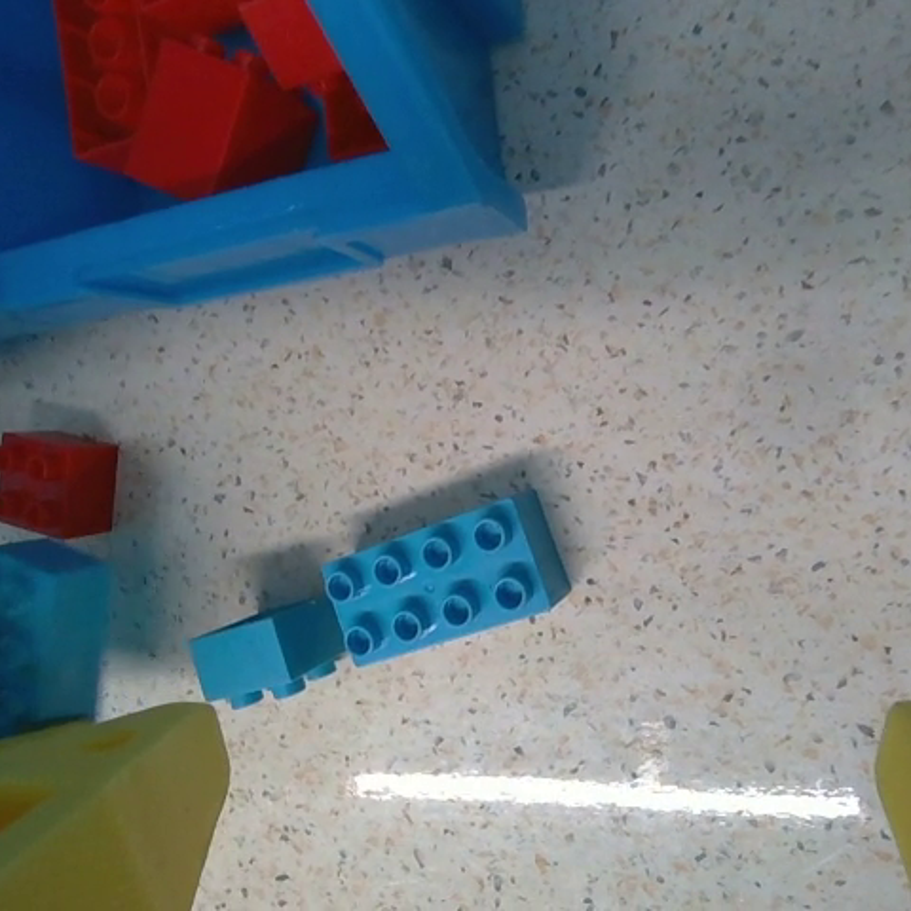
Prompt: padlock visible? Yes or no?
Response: no

